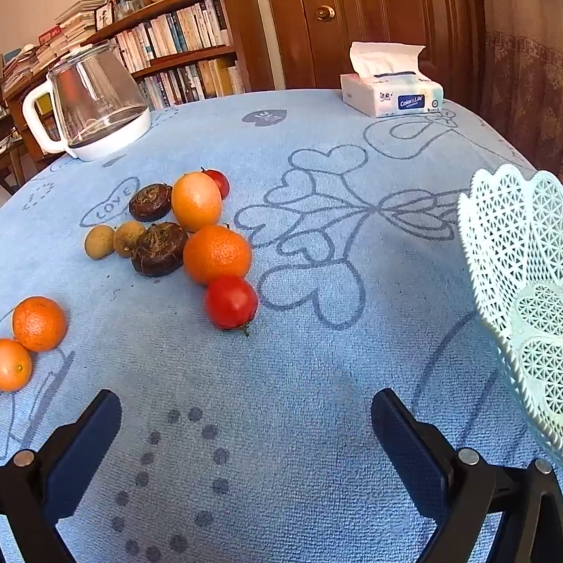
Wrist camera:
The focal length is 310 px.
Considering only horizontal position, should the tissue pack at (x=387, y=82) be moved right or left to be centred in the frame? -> Left.
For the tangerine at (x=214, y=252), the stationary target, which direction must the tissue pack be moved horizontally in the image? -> Left.
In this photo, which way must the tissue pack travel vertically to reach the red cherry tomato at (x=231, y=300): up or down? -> Down.
